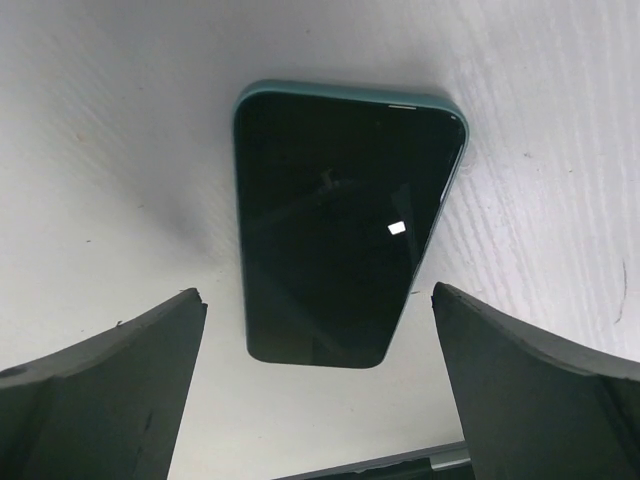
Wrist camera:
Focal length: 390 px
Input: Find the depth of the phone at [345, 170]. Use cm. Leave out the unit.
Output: 13
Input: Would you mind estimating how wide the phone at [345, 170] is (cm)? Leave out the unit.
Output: 7
